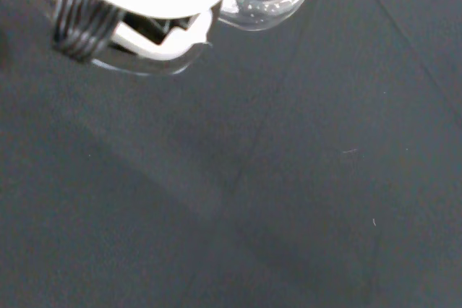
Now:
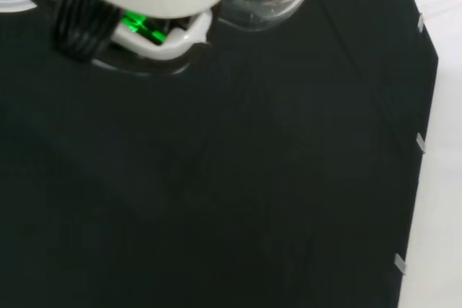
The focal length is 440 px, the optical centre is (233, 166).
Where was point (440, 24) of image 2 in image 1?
out of view
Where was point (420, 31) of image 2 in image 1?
out of view
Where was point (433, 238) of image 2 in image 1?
out of view
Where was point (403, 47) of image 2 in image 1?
out of view
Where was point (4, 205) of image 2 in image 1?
[59, 207]
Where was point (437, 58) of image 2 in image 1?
out of view
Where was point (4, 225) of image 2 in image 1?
[60, 226]
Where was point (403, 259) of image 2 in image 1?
out of view
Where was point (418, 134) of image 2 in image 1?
out of view
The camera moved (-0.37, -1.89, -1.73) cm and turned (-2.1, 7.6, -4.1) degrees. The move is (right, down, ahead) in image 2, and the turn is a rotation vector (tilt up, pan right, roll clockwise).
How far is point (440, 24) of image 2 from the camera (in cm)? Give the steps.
Same point in image 1: out of view, so can't triangulate
Depth ≈ 104.0 cm
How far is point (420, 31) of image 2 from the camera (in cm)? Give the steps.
Same point in image 1: out of view, so can't triangulate
Depth ≈ 93.5 cm
